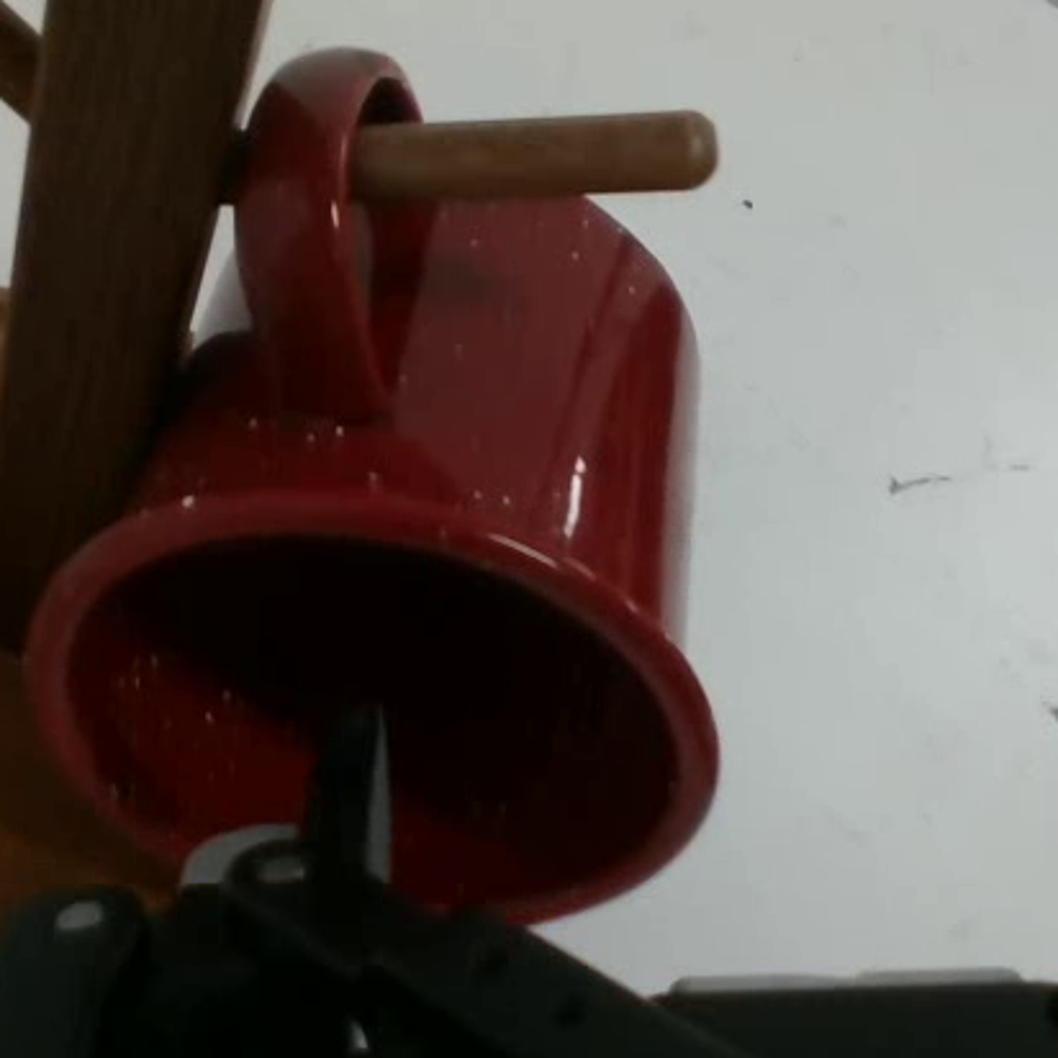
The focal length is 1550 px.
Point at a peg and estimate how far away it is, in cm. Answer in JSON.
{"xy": [543, 150], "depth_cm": 18.6}
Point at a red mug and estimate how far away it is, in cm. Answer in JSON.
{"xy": [491, 478], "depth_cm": 19.9}
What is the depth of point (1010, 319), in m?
0.47
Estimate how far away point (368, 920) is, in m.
0.12
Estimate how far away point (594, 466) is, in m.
0.21
